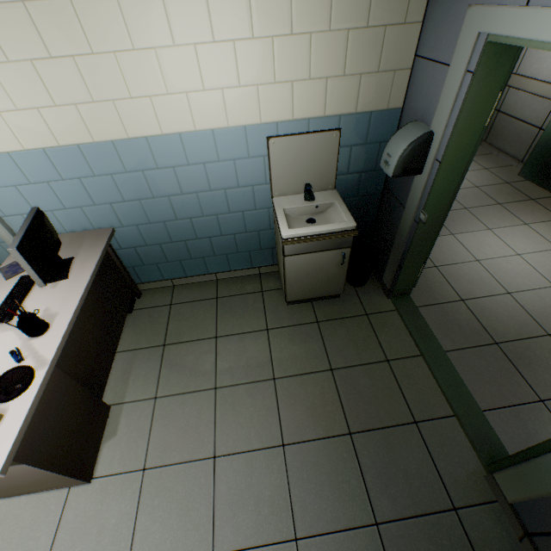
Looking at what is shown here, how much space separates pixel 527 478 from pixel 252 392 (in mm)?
1751

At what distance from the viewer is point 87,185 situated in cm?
227

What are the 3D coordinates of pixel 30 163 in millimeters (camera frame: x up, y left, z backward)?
(855, 1865, -2098)

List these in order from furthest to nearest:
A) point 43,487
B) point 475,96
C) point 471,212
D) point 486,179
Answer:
1. point 486,179
2. point 471,212
3. point 43,487
4. point 475,96

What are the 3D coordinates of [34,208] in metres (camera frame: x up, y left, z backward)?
(0.49, 1.78, -2.03)

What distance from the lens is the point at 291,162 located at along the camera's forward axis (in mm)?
2354

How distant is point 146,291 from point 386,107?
2.96m

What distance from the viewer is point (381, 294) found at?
2916 mm

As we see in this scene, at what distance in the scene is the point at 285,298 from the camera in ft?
9.06

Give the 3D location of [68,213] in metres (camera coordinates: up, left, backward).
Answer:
(0.54, 1.82, -2.43)

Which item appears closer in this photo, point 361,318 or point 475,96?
point 475,96

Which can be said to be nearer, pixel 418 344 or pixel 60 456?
pixel 60 456

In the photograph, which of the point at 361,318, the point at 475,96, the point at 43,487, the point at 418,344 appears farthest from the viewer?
the point at 361,318

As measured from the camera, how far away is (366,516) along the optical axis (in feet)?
5.62

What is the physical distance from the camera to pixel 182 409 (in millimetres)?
2229

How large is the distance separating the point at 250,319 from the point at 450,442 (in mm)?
1866

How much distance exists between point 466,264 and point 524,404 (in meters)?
1.54

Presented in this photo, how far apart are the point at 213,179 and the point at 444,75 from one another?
176 centimetres

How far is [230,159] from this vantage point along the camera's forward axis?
2.28m

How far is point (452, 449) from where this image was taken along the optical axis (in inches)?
75.9

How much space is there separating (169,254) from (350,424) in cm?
230

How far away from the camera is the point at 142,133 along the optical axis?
2.06m

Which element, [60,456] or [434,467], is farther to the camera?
[434,467]
